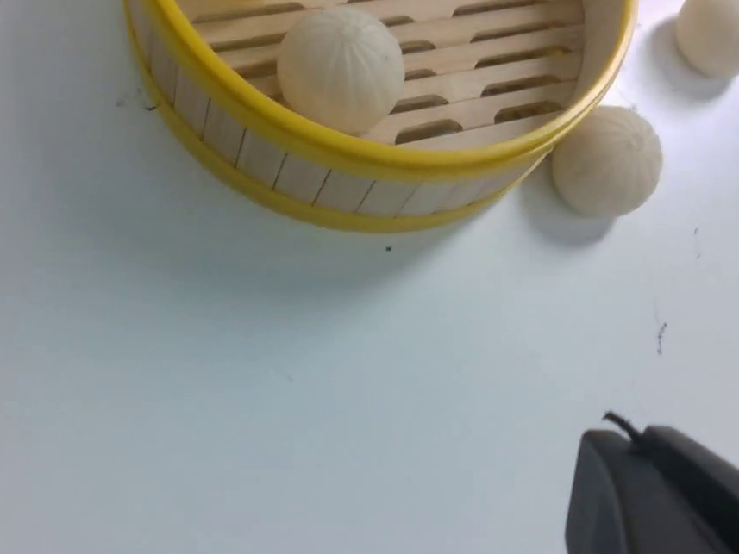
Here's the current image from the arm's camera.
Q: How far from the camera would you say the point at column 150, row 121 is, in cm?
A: 34.0 cm.
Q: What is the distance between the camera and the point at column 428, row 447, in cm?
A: 32.5 cm.
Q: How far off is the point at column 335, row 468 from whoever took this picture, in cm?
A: 31.1 cm.
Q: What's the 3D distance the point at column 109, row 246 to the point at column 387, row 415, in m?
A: 0.135 m.
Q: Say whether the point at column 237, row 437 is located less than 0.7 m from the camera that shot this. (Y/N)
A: Y.
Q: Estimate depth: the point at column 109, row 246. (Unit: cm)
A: 31.6 cm.
